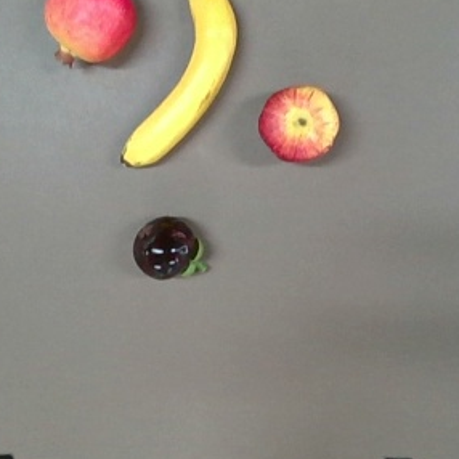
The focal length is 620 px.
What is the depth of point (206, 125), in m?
0.611
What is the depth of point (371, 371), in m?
0.643
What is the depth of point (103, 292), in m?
0.647
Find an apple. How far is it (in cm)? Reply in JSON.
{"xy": [299, 125], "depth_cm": 54.3}
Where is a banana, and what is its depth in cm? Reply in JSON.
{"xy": [188, 69], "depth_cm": 56.9}
